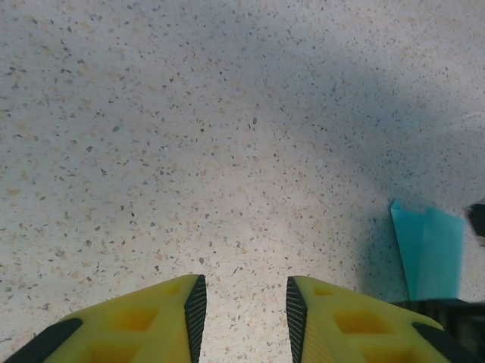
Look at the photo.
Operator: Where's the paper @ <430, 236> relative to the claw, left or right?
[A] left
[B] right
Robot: B
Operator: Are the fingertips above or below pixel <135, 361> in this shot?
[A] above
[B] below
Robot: A
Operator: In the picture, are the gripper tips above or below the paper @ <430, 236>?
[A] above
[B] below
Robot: B
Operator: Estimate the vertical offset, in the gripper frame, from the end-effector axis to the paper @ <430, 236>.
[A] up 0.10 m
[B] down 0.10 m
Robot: B
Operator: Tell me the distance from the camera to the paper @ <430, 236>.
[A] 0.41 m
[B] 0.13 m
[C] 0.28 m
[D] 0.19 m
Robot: C
